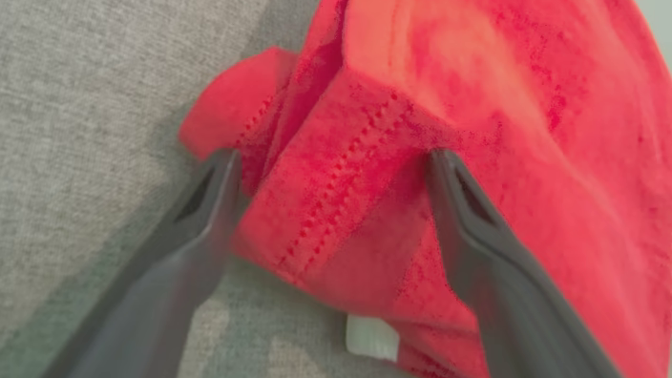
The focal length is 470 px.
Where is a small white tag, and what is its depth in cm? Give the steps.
Position in the image: (370, 336)
Endpoints: (345, 333), (399, 342)
Apparent span = √((399 − 345)² + (342 − 333)²) = 55 px
Physical span ≈ 1.5 cm
Distance from the camera = focal length × physical span ÷ apparent span = 470 × 1.5 ÷ 55 = 12.8 cm
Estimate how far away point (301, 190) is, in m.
0.107
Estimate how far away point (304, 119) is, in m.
0.111
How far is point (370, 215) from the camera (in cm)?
11.2
